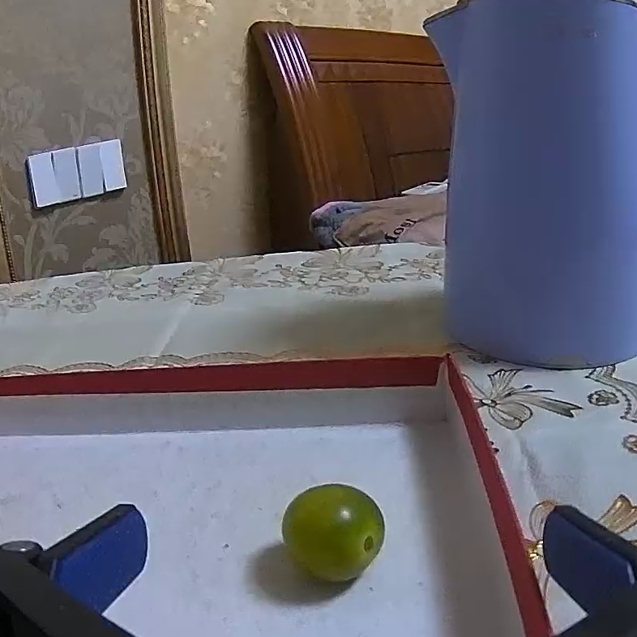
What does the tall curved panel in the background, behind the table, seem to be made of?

It seems to be made of polished wood.

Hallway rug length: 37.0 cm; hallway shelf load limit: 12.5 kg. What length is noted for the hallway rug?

The hallway rug's length is noted as 37.0 cm.

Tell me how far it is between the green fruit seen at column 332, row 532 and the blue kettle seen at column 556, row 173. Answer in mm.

241 millimeters

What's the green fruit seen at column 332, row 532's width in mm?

34 millimeters

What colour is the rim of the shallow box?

Dark red

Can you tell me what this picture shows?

A small round fruit sits in a shallow open box on a cloth-covered table, with a large jug-like vessel beside it and a carved headboard or chair back behind.

